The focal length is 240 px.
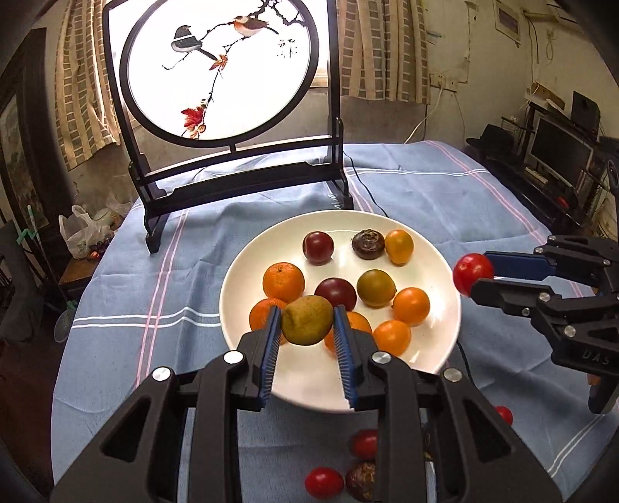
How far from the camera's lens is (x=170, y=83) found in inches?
9.15

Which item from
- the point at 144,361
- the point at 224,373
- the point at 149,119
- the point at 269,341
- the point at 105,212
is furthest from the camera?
the point at 105,212

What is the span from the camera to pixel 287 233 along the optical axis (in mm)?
314

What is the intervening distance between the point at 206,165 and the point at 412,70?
89.7 centimetres

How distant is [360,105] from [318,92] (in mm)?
196

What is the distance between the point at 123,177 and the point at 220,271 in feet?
3.532

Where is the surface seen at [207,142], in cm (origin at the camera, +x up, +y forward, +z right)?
(17.2, 31.5, -15.2)

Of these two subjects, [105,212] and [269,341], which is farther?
[105,212]

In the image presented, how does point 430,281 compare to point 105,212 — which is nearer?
point 430,281

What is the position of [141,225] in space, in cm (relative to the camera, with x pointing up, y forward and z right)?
(5.6, 38.4, -32.4)

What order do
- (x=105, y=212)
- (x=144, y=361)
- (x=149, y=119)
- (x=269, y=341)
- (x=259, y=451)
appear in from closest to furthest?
(x=269, y=341), (x=259, y=451), (x=144, y=361), (x=149, y=119), (x=105, y=212)

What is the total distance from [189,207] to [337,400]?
37.6 cm

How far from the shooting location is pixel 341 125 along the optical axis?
330 millimetres

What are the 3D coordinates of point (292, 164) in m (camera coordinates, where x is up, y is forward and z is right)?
(0.152, 0.384, -0.024)

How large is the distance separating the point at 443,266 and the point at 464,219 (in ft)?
0.611

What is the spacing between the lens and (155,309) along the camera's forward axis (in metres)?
0.254

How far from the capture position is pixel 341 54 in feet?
2.134

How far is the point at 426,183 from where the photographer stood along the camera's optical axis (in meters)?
0.445

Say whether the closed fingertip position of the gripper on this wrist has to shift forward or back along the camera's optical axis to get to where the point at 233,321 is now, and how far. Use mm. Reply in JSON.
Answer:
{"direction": "forward", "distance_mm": 89}

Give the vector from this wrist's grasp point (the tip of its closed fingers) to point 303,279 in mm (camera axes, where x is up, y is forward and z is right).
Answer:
(9, 117, -3)

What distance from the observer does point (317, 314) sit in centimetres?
11.1

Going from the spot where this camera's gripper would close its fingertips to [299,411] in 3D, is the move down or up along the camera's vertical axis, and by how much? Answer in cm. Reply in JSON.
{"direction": "down", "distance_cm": 10.3}

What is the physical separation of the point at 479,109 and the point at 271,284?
1.470 meters

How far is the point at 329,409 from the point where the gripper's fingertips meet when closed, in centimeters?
8.5

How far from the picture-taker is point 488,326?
0.212 meters

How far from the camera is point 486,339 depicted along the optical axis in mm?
201

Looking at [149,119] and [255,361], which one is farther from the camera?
[149,119]
